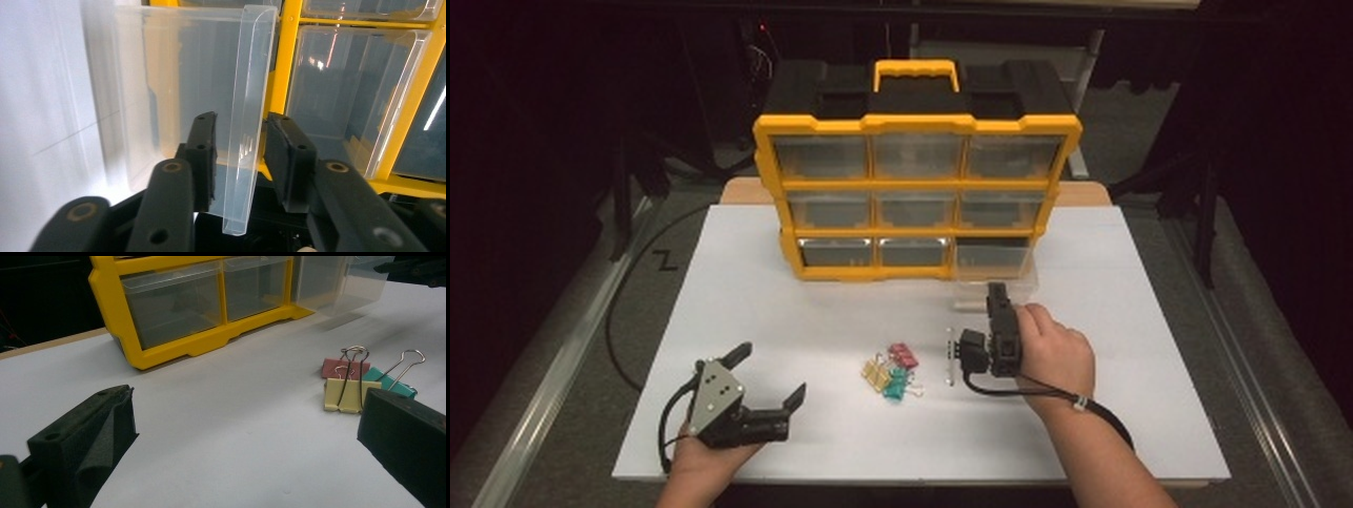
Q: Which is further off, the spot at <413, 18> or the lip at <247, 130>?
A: The spot at <413, 18>
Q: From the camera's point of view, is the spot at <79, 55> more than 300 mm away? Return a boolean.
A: False
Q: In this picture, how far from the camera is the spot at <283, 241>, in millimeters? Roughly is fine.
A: 1265 mm
